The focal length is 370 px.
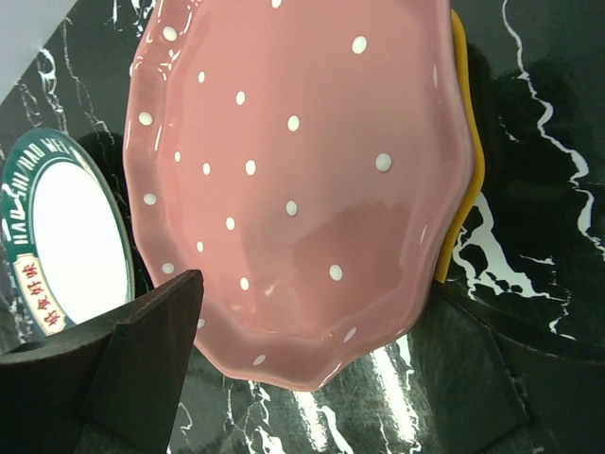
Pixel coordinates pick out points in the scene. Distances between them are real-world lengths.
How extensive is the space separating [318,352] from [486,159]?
0.341 ft

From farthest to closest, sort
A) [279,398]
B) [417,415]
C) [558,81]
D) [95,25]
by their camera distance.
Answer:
[95,25] → [279,398] → [417,415] → [558,81]

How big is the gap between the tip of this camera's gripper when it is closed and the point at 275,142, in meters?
0.058

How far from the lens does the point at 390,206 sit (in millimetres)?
127

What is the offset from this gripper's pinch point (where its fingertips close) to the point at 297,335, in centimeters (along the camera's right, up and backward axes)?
(-0.2, -2.6, -1.1)

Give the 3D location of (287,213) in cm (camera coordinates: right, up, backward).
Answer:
(-0.8, 0.7, -15.7)

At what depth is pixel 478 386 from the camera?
0.282 feet

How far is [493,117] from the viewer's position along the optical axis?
146mm

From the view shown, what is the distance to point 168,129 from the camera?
0.670ft

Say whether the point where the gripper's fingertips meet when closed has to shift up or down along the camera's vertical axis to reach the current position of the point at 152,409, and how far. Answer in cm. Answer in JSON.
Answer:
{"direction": "down", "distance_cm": 2.9}

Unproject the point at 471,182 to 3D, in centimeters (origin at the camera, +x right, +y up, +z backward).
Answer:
(5.1, 1.5, -11.4)

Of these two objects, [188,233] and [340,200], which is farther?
[188,233]

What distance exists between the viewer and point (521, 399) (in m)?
0.069

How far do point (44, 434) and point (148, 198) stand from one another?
163 millimetres

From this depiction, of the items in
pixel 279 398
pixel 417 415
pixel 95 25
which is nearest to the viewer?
pixel 417 415

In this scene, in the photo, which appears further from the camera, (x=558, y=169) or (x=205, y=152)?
(x=205, y=152)

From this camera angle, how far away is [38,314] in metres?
0.351

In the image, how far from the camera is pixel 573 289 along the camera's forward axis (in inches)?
5.59

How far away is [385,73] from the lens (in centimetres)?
12.3

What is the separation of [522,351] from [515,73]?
11.6cm

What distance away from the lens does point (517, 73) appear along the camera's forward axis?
0.140m

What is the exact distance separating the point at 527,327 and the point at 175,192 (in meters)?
0.179

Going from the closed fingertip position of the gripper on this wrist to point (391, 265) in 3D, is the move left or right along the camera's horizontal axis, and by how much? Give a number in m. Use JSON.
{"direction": "right", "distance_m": 0.032}

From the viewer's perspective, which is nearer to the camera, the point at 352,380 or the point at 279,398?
the point at 352,380

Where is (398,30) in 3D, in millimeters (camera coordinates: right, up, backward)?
(29, 64, -117)

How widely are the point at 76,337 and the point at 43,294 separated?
1.122 feet

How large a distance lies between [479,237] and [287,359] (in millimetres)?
96
